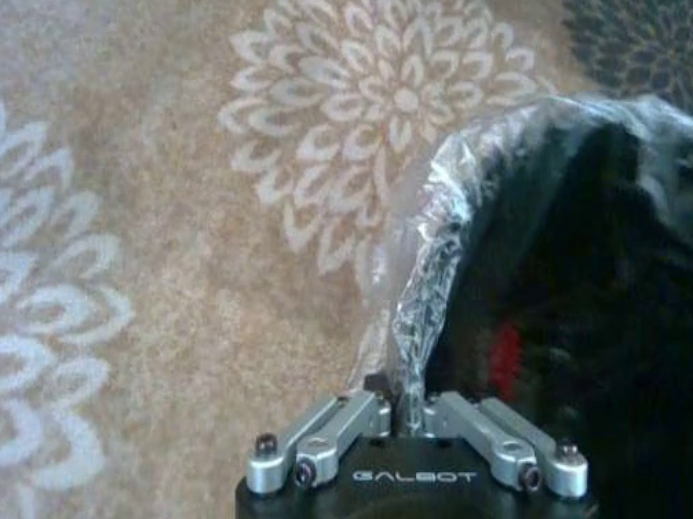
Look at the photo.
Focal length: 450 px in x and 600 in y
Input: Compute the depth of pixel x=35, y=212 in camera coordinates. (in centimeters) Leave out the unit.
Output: 44.3
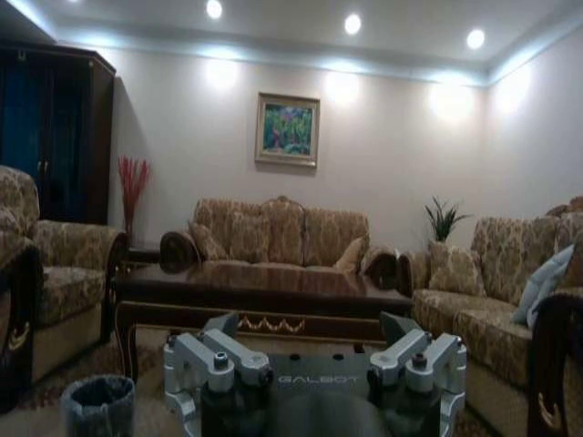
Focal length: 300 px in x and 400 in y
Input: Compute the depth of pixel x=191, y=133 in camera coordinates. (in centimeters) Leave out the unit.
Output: 361.4
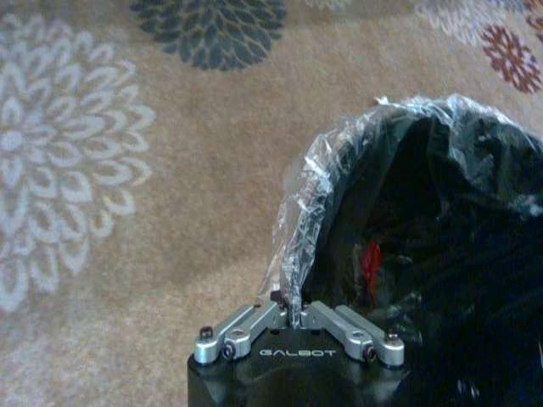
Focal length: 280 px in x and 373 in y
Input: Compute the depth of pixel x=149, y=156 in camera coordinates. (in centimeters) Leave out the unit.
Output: 50.2
